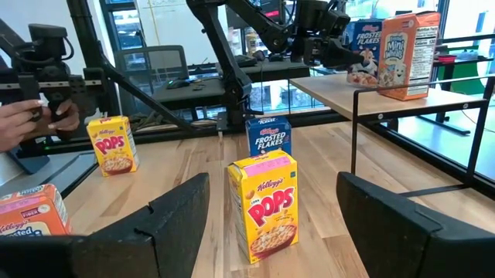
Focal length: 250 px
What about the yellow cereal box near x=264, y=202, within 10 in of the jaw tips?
Yes.

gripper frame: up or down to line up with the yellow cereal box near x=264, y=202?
Down.

